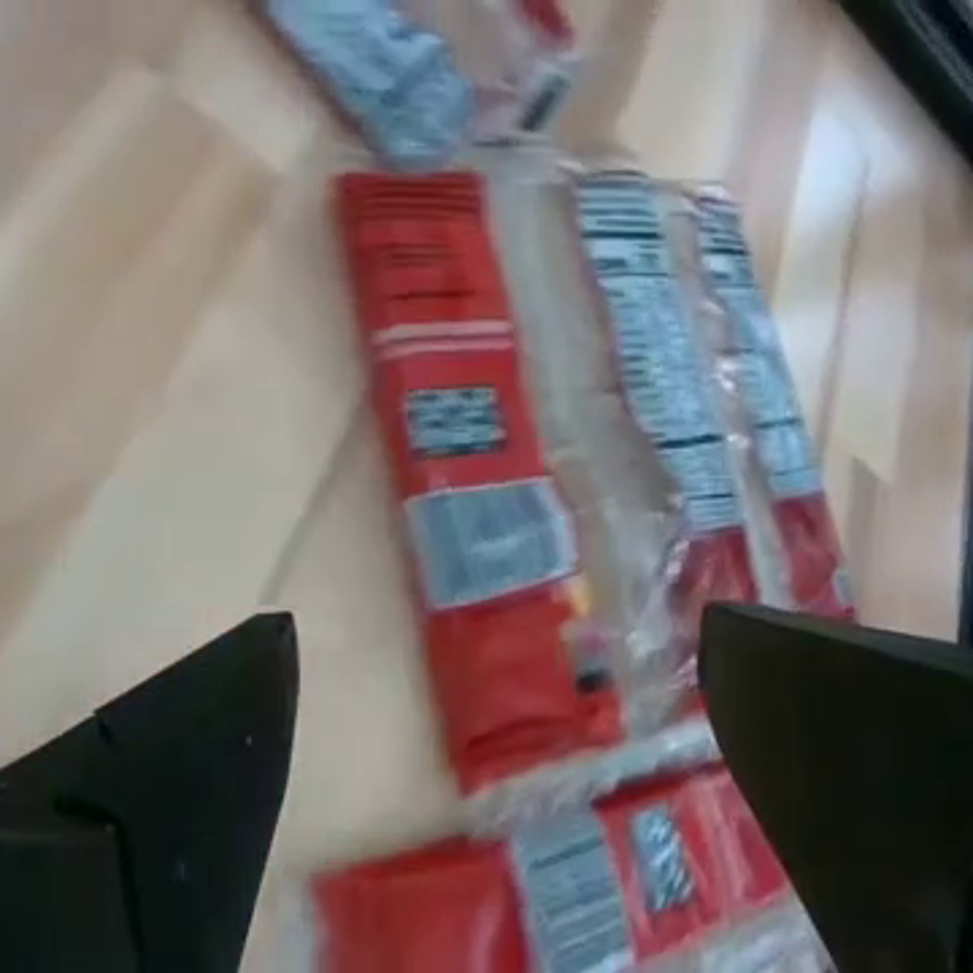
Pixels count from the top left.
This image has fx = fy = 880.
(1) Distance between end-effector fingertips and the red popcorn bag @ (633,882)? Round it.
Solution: 13 cm
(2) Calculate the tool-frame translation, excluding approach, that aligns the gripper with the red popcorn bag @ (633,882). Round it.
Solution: right 4 cm and down 11 cm
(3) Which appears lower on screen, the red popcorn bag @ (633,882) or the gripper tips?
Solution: the red popcorn bag @ (633,882)
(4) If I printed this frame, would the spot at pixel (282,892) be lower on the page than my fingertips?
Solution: yes
